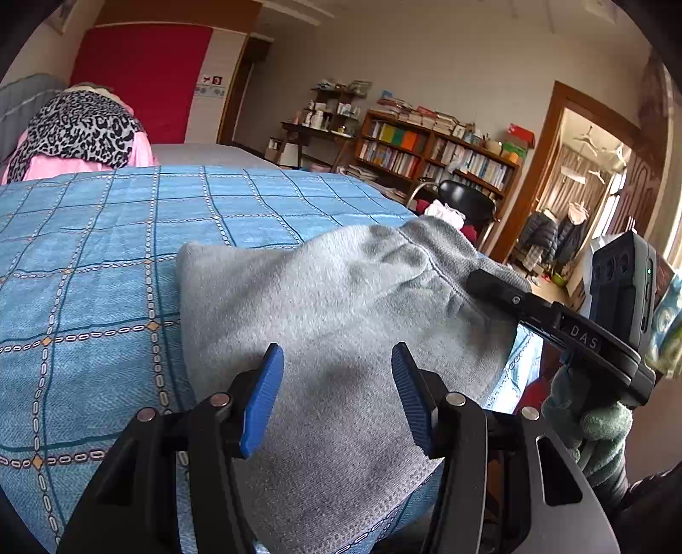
Query: For pixel 434,96 and pixel 372,153, whose distance to the camera is larger?
Result: pixel 372,153
Query: How much farther into the scene does pixel 271,87 lie than pixel 234,412 in metres?
Result: ~3.52 m
Query: In this picture, how far from the camera is pixel 535,232 in metres?
Result: ~2.79 m
Query: Work out whether pixel 452,373 or pixel 377,119 is the more distant one.
Result: pixel 377,119
Query: Estimate the distance that separates pixel 372,153 and pixel 234,412. (in metres)
Result: ~2.78 m
Query: Could you tell me how far apart pixel 535,232 and pixel 434,96 really are in metres?
Result: ~2.28 m
